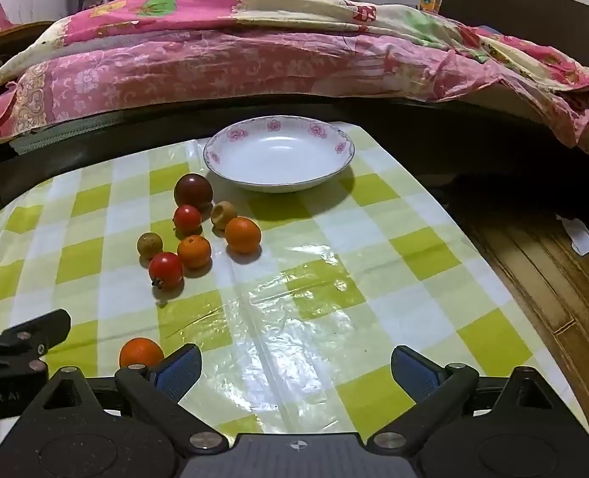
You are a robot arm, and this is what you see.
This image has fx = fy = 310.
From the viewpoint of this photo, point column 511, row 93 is 51.4 centimeters away.
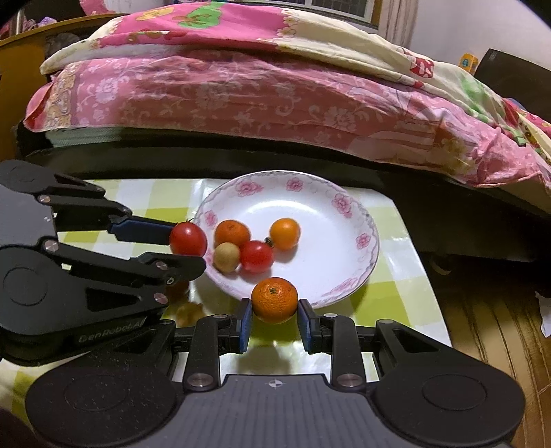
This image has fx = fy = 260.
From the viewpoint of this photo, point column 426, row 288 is 23.9 centimeters away.
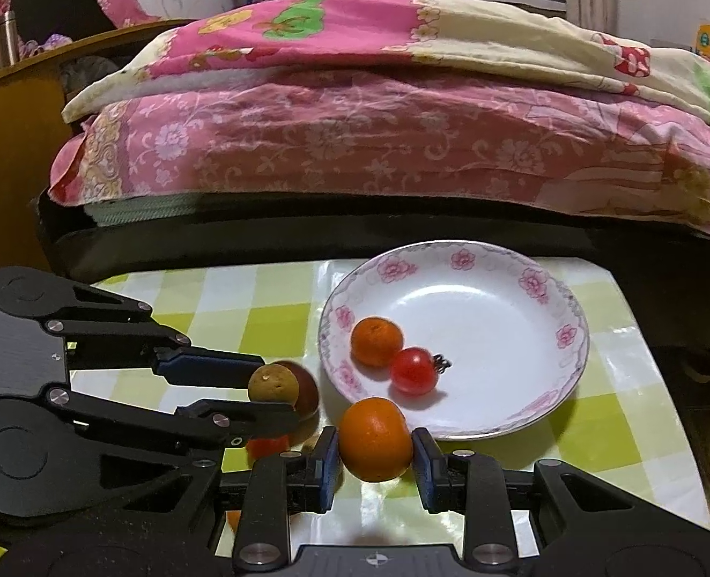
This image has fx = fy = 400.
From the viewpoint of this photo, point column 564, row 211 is 31.2 centimeters away.
